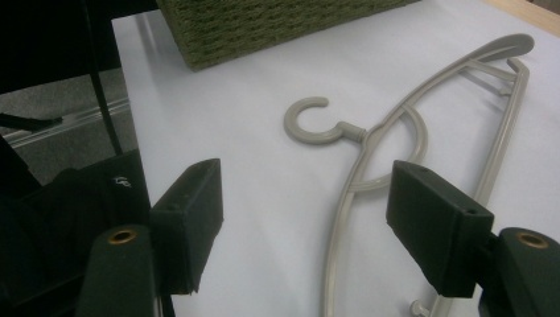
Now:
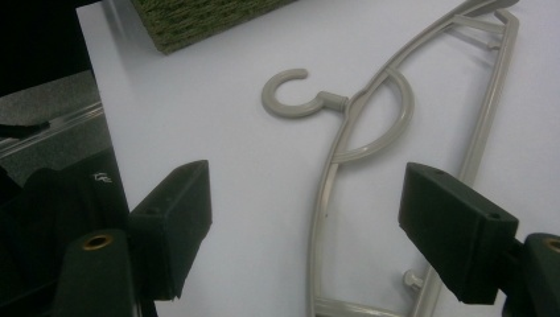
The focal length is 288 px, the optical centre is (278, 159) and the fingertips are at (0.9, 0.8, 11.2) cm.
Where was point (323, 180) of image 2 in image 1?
[340, 206]
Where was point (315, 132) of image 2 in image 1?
[333, 160]
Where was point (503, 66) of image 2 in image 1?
[513, 113]
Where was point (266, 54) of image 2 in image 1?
[289, 80]
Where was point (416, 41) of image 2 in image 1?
[432, 81]
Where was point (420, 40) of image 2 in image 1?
[436, 79]
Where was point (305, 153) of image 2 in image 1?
[323, 180]
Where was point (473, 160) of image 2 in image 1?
[481, 200]
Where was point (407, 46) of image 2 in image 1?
[423, 85]
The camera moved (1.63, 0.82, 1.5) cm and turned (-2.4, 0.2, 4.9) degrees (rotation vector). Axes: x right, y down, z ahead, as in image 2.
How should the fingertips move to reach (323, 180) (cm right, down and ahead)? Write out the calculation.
Match in image 1: (340, 206)
Lens distortion: small
With the camera's turn undone = (340, 206) rotated by (2.4, -0.2, -4.9) degrees = (342, 188)
Parallax in x = 342 - 323 = 19 px
Pixels from centre = 342 - 278 = 64 px
Depth = (focal length × move right - pixels from centre × move ahead) / parallax = (288 × 1.63 - 64 × 1.5) / 19 = (469.44 - 96) / 19 = 373.44 / 19 = 19.7 cm
Right of the camera = (x - centre x) × depth / focal length = (323 - 278) × 19.7 / 288 = 3.1 cm
Down from the camera = (y - centre y) × depth / focal length = (180 - 159) × 19.7 / 288 = 1.4 cm
Offset = (right, down, depth) - fingertips = (3.1, 1.4, 19.7) - (0.9, 0.8, 11.2) = (2.2, 0.6, 8.5) cm
Between the fingers? no
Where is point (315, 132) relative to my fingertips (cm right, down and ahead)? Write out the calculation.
Match in image 1: (333, 160)
Lens distortion: small
With the camera's turn undone = (333, 160) rotated by (2.4, -0.2, -4.9) degrees = (331, 143)
Parallax in x = 331 - 315 = 16 px
Pixels from centre = 331 - 278 = 53 px
Depth = (focal length × move right - pixels from centre × move ahead) / parallax = (288 × 1.63 - 53 × 1.5) / 16 = (469.44 - 79.5) / 16 = 389.94 / 16 = 24.4 cm
Right of the camera = (x - centre x) × depth / focal length = (315 - 278) × 24.4 / 288 = 3.1 cm
Down from the camera = (y - centre y) × depth / focal length = (132 - 159) × 24.4 / 288 = -2.3 cm
Offset = (right, down, depth) - fingertips = (3.1, -2.3, 24.4) - (0.9, 0.8, 11.2) = (2.2, -3.1, 13.2) cm
Between the fingers? no
